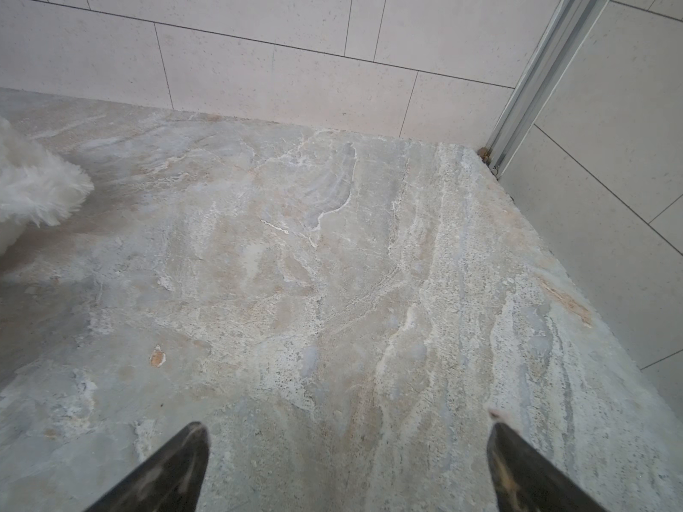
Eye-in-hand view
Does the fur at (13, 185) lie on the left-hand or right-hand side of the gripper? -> left
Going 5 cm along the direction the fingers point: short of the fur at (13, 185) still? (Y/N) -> Y
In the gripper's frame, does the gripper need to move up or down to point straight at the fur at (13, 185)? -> up
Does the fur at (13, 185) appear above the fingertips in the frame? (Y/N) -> Y
